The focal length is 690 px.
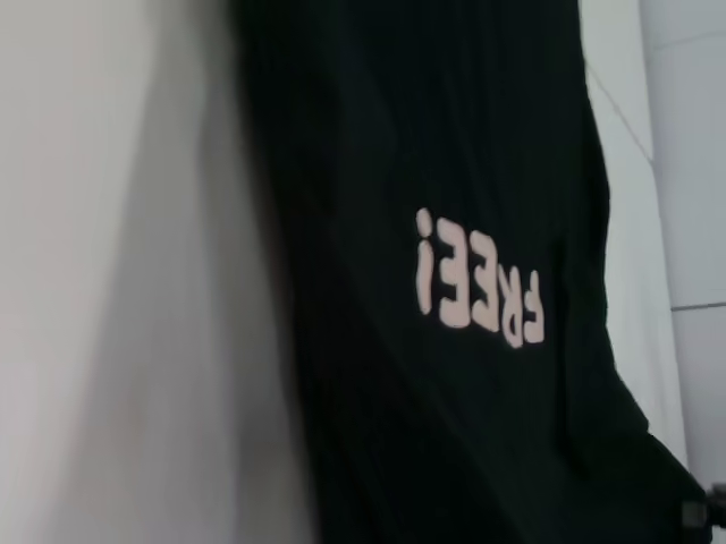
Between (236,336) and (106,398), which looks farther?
(236,336)

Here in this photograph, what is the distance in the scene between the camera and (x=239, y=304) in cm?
21.4

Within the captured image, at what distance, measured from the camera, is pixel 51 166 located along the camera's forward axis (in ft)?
0.556

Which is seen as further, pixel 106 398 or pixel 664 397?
pixel 664 397

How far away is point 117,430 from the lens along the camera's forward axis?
6.73 inches

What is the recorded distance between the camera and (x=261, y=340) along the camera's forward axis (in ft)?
0.721

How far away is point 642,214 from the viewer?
2.745 ft

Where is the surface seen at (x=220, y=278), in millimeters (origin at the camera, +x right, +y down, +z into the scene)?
(-41, 0, 209)

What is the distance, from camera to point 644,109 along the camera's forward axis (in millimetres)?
949

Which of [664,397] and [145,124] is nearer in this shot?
[145,124]

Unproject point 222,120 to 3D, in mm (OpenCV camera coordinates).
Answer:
(-42, -49, 219)

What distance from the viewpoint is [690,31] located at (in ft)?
3.180

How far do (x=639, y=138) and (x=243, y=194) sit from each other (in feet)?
2.564

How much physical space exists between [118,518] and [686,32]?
3.402 feet

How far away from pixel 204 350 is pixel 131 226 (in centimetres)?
4.1

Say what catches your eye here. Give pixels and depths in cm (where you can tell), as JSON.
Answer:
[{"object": "shirt", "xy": [455, 171]}, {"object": "table", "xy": [102, 273], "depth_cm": 17.5}, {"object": "lettering", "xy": [477, 280]}]

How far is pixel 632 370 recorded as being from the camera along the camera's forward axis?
0.671 m

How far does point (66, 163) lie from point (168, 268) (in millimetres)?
38
